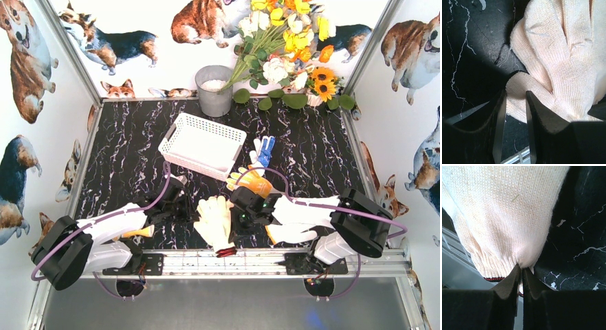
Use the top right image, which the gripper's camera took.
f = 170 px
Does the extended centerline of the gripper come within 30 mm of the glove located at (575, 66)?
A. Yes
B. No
B
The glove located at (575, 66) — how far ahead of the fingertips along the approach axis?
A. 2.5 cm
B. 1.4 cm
A
